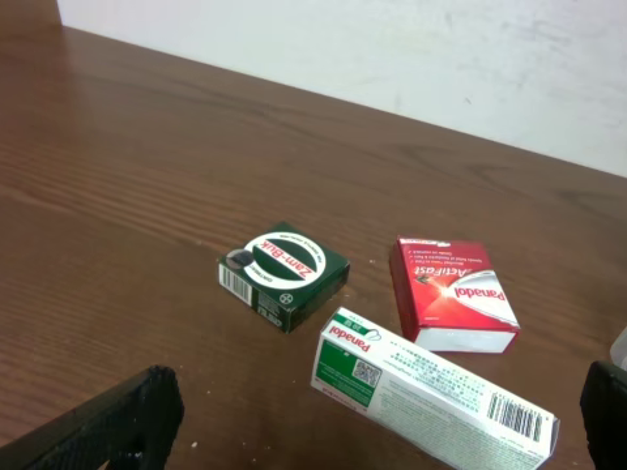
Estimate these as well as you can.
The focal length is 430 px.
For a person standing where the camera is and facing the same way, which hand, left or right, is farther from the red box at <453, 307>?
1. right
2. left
2.

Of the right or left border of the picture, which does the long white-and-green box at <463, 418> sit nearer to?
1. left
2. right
2.

